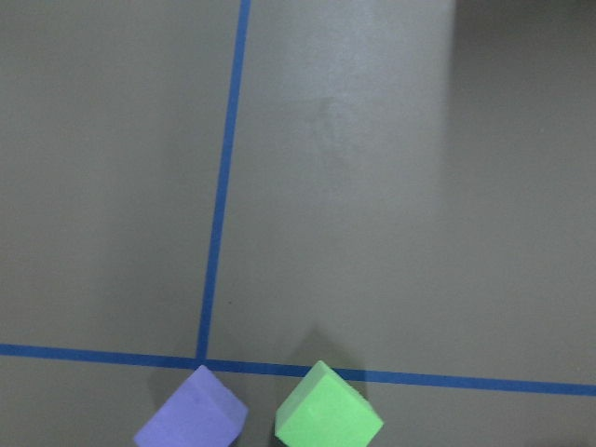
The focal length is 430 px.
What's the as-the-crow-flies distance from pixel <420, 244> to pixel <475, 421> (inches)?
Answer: 6.7 inches
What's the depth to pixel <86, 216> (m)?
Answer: 0.409 meters
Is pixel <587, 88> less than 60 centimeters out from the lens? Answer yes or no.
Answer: yes
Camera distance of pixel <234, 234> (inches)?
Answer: 16.2 inches
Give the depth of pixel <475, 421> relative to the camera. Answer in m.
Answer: 0.395 meters
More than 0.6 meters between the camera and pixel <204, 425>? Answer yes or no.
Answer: no
